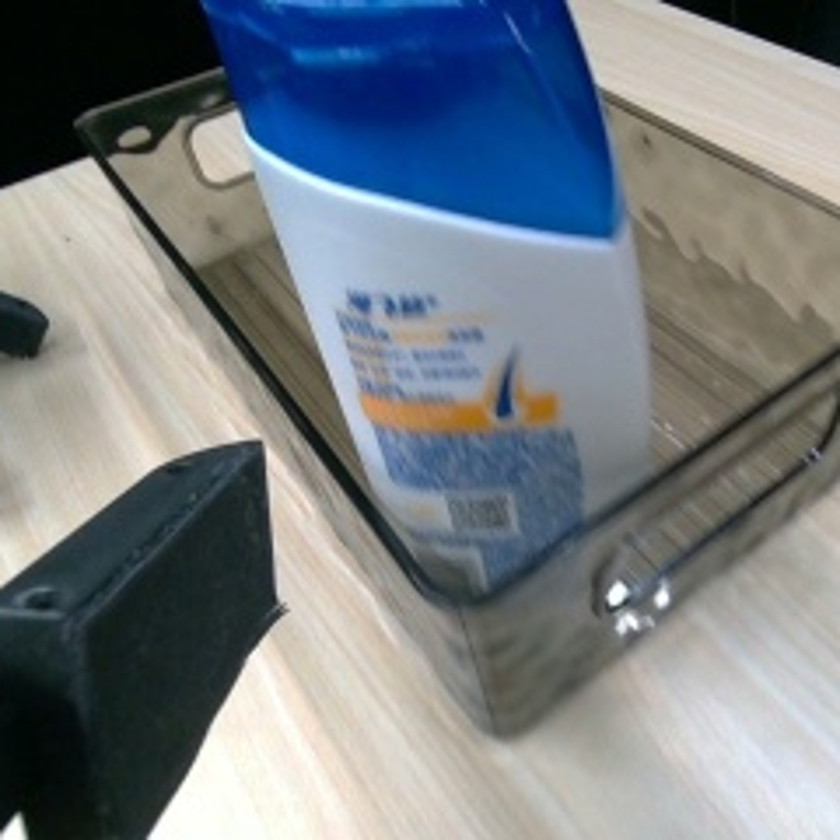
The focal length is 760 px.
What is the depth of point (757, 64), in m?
0.44
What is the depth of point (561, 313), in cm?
12.0
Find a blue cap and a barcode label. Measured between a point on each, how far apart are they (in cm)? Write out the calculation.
Blue cap: at (418, 96), depth ≈ 9.9 cm
Barcode label: at (484, 516), depth ≈ 15.3 cm
Difference across the image ≈ 6.2 cm
Depth difference = 15.3 - 9.9 = 5.4 cm
Straight-line distance = sqrt(difference across the image^2 + depth difference^2) = sqrt(6.2^2 + 5.4^2) = 8.2 cm
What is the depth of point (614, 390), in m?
0.14
